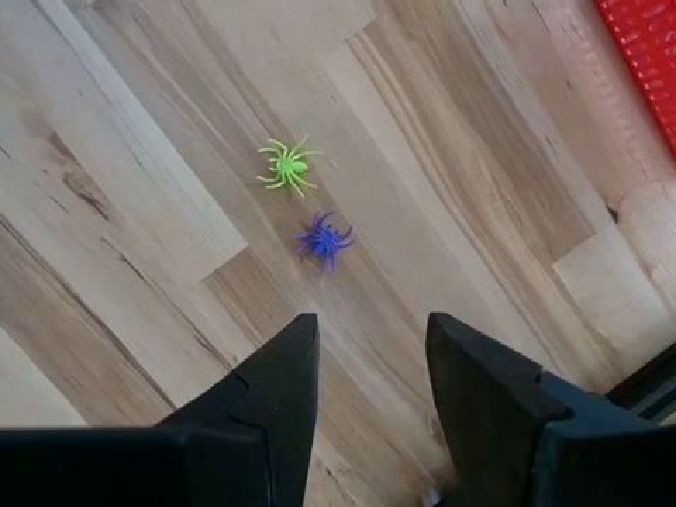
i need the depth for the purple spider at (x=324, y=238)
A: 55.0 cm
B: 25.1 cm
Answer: B: 25.1 cm
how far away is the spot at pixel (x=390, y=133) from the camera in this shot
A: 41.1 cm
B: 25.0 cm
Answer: B: 25.0 cm
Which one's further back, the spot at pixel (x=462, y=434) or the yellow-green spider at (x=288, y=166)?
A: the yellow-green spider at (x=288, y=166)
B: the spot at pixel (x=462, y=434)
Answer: A: the yellow-green spider at (x=288, y=166)
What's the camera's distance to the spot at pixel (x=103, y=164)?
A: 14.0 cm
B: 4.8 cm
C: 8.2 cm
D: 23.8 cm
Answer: D: 23.8 cm
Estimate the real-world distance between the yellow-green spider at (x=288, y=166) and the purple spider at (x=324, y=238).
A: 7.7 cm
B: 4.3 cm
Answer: B: 4.3 cm
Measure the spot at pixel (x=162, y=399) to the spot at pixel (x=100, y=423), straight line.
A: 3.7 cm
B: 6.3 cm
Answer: A: 3.7 cm
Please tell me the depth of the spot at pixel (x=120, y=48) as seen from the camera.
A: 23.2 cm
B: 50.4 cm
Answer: A: 23.2 cm
